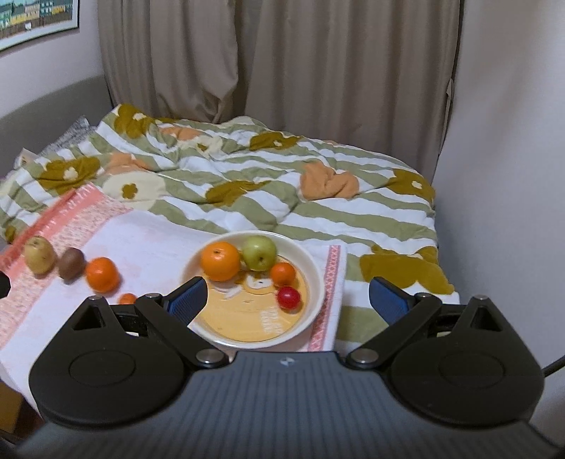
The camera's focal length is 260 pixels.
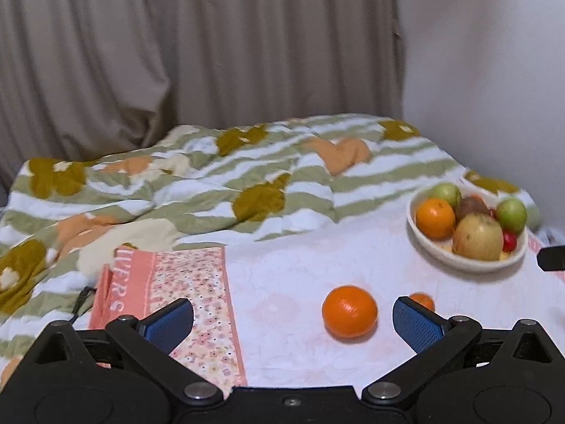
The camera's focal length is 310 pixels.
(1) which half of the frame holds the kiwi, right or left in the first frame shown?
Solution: Left
